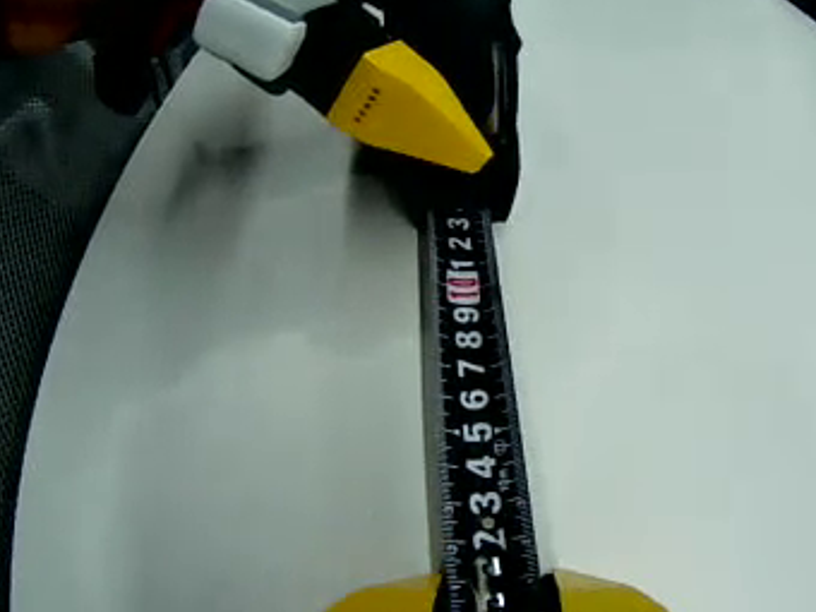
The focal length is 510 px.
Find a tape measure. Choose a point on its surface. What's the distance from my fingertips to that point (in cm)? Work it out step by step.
Where the fingertips would meet: at (495, 570), depth ~ 12.5 cm
Tape measure: at (490, 562), depth ~ 11.4 cm
Forward = object depth - fingertip depth = 11.4 - 12.5 = -1.1 cm
Right of the fingertips ~ -0.2 cm
Down from the fingertips ~ -0.7 cm
Total distance = sqrt(forward**2 + right**2 + down**2) = sqrt((-1.1)**2 + (-0.2)**2 + (-0.7)**2) = 1.3 cm
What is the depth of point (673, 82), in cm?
25.5
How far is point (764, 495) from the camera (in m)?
0.14
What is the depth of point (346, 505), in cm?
13.8
